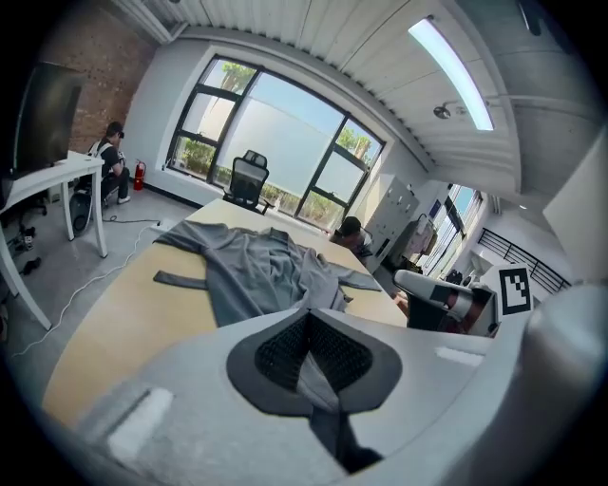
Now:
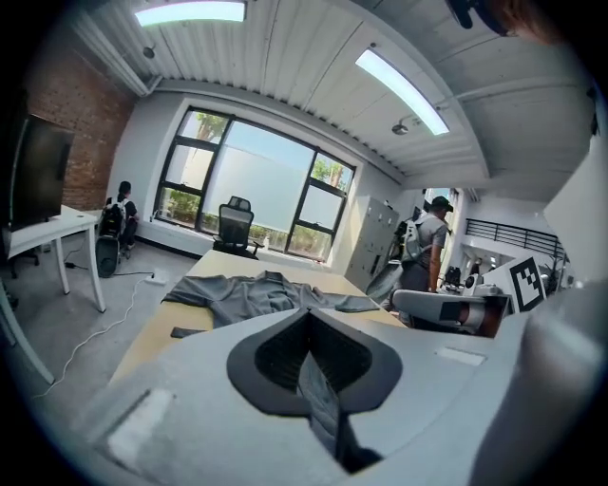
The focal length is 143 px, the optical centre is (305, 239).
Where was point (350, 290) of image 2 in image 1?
[355, 266]
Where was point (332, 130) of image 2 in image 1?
[367, 97]
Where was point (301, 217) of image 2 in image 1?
[317, 184]
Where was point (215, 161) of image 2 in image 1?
[235, 113]
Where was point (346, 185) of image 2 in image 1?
[371, 160]
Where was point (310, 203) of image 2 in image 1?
[329, 171]
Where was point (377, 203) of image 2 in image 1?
[400, 185]
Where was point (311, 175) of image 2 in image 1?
[336, 141]
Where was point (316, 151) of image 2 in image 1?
[347, 117]
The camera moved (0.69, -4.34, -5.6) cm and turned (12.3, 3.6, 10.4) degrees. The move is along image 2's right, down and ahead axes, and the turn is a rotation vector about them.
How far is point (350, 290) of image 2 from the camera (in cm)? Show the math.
Same point in image 1: (355, 266)
Lens distortion: small
With the camera's turn undone = (355, 266) rotated by (-12.3, -3.6, -10.4) degrees = (355, 289)
Shift in x = 355 − 350 = 5 px, too small to triangulate
Depth ≈ 86.2 cm
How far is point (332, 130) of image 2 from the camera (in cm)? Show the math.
Same point in image 1: (367, 97)
Lens distortion: too large to triangulate
Depth ≈ 212.3 cm
